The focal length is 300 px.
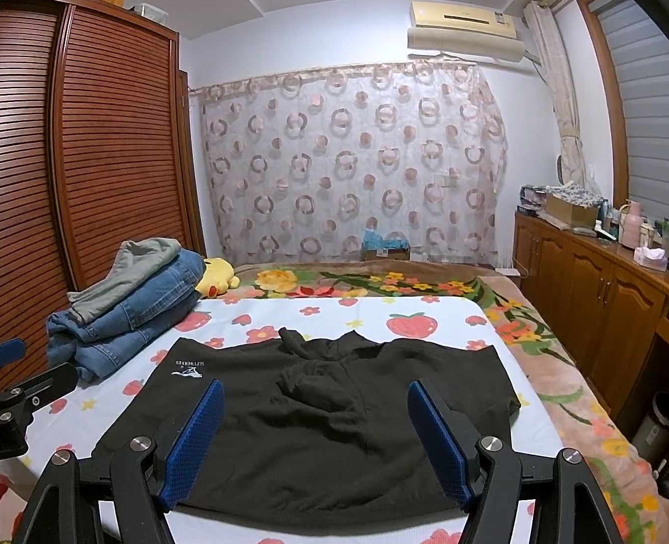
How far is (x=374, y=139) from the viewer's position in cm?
191.8

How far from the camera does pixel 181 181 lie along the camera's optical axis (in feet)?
4.362

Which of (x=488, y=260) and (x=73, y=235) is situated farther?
(x=488, y=260)

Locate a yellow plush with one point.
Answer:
[217,281]

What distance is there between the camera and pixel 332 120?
6.301ft

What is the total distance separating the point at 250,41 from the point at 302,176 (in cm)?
118.9

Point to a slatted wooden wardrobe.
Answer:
[47,189]

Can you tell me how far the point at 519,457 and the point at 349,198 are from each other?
2077 mm

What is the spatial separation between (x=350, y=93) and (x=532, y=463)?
216.9 centimetres

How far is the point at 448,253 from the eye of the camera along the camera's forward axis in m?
2.005

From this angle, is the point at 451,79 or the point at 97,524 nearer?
the point at 97,524

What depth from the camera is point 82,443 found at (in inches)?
8.92

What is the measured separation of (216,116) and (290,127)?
1.962ft

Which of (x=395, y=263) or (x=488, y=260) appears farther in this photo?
(x=488, y=260)

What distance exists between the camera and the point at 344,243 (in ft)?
7.108

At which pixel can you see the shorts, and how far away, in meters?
(318, 421), 0.280 meters

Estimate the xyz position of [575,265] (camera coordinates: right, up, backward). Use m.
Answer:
(1.143, 0.064, -1.151)

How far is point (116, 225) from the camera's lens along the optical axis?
935 millimetres

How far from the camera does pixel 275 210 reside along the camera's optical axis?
2176 mm

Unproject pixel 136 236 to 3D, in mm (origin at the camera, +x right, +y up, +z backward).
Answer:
(-769, 159, -1044)
